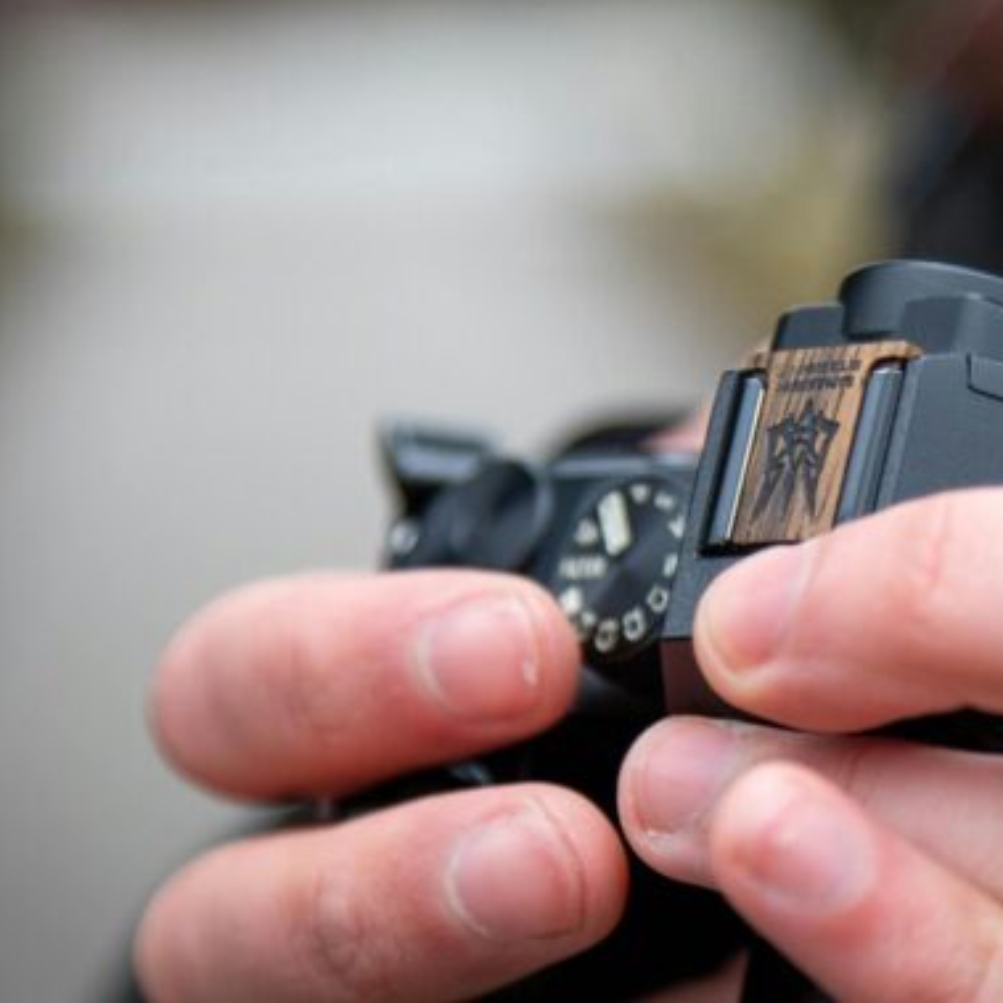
Question: Tell me how long the camera mode dial is, end to end. (in centimeters) Format: JSON
Answer: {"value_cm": 2.0}

Question: Can you tell how far the camera mode dial is from the camera? (in centimeters) Format: JSON
Answer: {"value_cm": 34.1}

Question: Compute the norm of the vector from the black camera body @ (872, 453) to the camera mode dial @ (620, 567). (in centimeters) Format: JSON
Answer: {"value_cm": 6.4}

Question: i need the depth for the black camera body @ (872, 453)
(in centimeters) Format: JSON
Answer: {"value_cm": 28.3}

